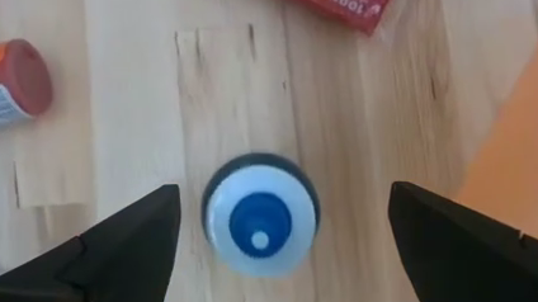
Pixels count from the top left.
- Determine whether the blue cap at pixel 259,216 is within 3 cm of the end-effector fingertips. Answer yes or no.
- Yes.
